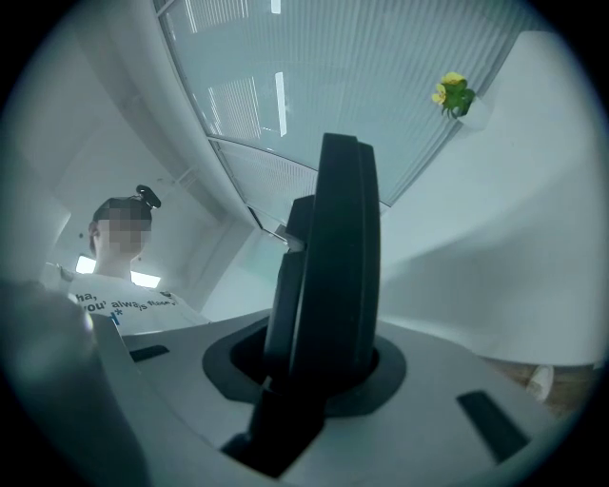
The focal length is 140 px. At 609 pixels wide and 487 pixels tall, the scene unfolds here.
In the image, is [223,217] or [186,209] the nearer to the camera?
[186,209]

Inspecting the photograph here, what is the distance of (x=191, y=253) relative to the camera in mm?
2487

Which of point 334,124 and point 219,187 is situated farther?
point 219,187

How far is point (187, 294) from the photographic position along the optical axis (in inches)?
91.81

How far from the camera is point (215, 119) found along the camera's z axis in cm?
72.3

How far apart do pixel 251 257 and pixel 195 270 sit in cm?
125.0

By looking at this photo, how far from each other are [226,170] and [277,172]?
73.3 cm

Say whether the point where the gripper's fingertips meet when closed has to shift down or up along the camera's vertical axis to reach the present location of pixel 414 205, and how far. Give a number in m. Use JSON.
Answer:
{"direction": "up", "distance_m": 0.195}

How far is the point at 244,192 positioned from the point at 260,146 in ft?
2.898

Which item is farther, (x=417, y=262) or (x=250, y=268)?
(x=250, y=268)

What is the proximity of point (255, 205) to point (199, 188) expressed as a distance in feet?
4.341

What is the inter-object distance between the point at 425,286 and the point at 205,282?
3185 mm

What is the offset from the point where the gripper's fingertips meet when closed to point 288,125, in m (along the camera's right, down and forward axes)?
(-0.072, -0.639, 0.506)

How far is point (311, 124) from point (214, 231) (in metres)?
2.978

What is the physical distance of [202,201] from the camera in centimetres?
229.4

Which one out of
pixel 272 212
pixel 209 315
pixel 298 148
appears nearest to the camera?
pixel 298 148

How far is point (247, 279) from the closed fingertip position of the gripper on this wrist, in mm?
2669

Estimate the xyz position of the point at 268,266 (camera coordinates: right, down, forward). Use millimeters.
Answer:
(-653, 481, 2572)

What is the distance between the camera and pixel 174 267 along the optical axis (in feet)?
7.128

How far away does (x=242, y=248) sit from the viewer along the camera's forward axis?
2683 mm

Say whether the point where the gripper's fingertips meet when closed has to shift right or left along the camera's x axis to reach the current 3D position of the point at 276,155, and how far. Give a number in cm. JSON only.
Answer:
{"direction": "left", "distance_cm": 17.3}

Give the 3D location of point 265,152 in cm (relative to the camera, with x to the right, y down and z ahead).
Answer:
(-26.3, -58.9, 85.8)

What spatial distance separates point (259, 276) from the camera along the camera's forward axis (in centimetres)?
250.6

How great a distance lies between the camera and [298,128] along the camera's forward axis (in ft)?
2.005

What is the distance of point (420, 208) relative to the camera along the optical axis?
44.5cm

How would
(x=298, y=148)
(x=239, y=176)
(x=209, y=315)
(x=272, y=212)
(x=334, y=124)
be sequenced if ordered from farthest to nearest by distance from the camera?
1. (x=209, y=315)
2. (x=272, y=212)
3. (x=239, y=176)
4. (x=298, y=148)
5. (x=334, y=124)

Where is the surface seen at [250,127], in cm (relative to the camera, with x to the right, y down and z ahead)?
(-32.5, -68.5, 71.2)
